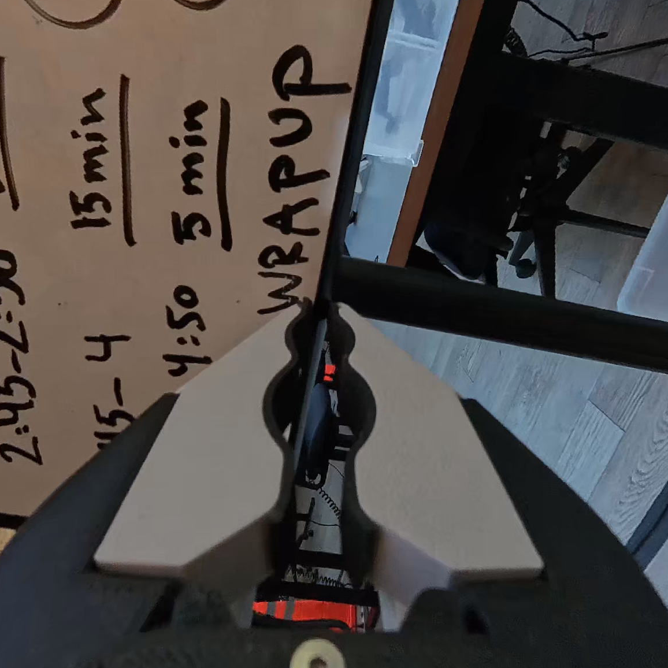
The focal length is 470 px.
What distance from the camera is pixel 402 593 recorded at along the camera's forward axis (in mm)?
71

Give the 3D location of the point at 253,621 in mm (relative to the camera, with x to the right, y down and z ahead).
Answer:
(-88, 310, 489)

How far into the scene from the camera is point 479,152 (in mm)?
1124

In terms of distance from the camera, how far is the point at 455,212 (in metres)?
1.143

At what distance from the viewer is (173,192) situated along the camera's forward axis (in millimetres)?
144

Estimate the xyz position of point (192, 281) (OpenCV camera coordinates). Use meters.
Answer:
(-0.047, -0.017, 0.152)

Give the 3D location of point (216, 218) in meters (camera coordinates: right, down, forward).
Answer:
(-0.037, -0.036, 0.146)

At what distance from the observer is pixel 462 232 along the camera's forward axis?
3.725ft

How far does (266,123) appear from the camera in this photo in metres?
0.137

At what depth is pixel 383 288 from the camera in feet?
0.621

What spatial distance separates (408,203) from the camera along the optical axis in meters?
0.706

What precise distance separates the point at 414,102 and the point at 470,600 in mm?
690

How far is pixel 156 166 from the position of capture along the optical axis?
142 millimetres
